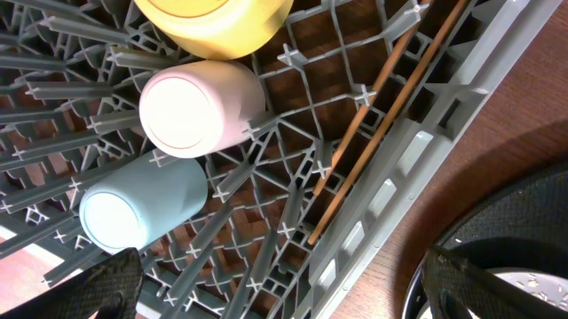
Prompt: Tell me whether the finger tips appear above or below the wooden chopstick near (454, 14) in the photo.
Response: below

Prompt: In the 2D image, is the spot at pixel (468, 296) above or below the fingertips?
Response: below

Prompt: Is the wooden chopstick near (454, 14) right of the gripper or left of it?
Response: right

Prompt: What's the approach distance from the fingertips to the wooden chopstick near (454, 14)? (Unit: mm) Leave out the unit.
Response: 126

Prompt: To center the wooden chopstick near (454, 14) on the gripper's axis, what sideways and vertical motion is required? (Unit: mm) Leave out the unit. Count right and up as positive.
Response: 105, 75

